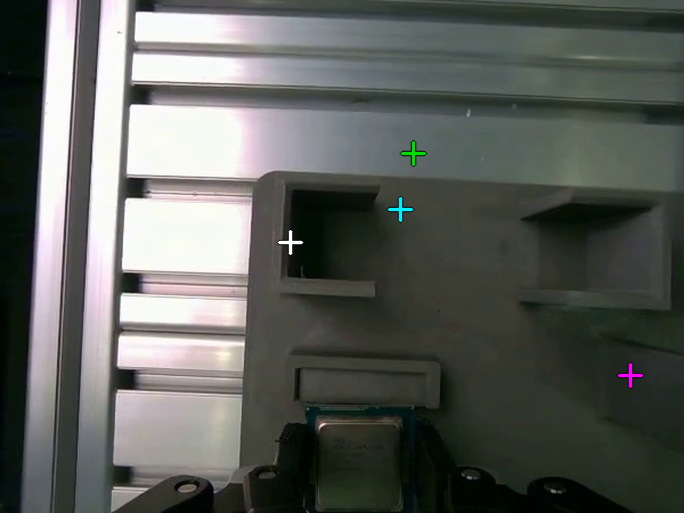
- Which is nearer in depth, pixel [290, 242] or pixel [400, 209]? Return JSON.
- {"answer": "pixel [290, 242]"}
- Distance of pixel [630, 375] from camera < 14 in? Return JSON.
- {"answer": true}
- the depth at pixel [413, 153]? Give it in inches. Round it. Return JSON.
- {"answer_in": 7}
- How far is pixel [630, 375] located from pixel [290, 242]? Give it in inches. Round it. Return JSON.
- {"answer_in": 5}
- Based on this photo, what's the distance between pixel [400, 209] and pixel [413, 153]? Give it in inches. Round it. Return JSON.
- {"answer_in": 1}
